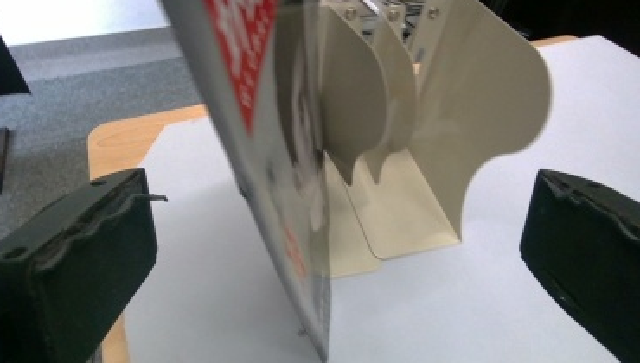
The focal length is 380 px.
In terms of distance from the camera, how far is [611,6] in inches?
52.11

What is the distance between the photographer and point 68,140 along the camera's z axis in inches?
49.60

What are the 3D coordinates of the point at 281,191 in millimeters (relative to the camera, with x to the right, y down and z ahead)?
(-16, 4, 156)

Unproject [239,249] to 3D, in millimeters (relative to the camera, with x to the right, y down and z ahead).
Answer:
(-70, 59, 325)

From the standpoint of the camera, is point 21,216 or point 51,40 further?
point 51,40

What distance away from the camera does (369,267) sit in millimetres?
319

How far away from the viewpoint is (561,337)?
292mm

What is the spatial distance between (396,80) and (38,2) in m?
1.65

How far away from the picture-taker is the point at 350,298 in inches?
11.84

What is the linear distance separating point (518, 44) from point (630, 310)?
0.23 m

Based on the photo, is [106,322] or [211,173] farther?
[211,173]

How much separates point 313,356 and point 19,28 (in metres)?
1.77

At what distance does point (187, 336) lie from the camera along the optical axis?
0.899 ft

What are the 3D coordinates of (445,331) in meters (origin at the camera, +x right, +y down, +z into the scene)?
(0.097, 0.116, 0.289)

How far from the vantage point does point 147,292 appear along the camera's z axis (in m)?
0.29

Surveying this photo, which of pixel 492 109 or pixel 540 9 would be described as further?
pixel 540 9

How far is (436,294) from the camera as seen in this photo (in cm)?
30.8

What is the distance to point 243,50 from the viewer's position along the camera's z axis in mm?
111

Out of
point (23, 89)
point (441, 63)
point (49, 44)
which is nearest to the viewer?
point (441, 63)

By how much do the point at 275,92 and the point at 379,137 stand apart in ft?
0.43

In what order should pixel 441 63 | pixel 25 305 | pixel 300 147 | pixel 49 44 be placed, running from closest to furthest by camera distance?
pixel 25 305
pixel 300 147
pixel 441 63
pixel 49 44

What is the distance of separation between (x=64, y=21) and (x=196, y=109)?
4.682 feet

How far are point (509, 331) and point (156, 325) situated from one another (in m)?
0.27
